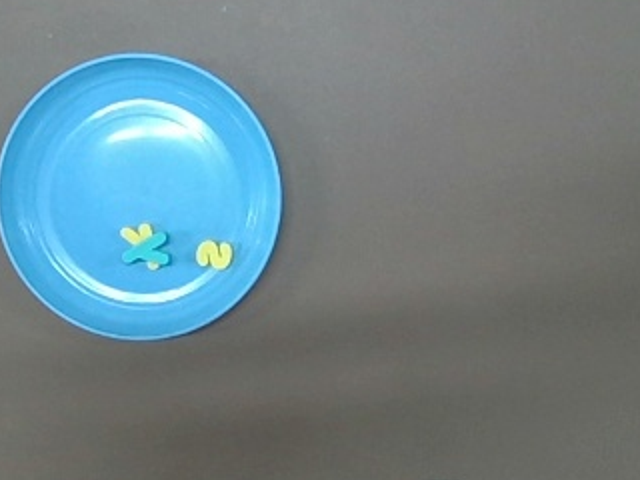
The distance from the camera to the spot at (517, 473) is 590 mm.
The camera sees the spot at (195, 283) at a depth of 545 mm.
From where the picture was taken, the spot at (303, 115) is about 549 mm away.
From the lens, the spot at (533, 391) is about 585 mm away.
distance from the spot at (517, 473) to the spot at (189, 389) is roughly 248 mm
